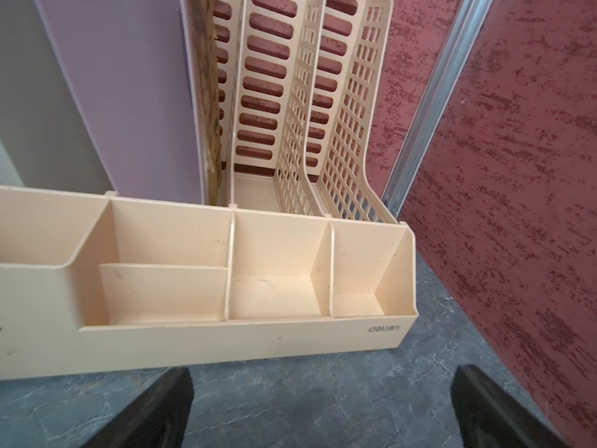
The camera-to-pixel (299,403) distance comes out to 21.2 centimetres.
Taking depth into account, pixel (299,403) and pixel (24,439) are 16.1 centimetres apart.
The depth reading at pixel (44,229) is 19.5 centimetres.
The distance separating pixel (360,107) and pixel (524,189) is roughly 23.2 centimetres.
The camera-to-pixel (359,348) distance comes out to 24.9 centimetres.
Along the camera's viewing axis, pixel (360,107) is 36.8 centimetres out.
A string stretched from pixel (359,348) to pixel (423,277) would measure 17.1 centimetres.
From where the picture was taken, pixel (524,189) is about 34.0 centimetres away.
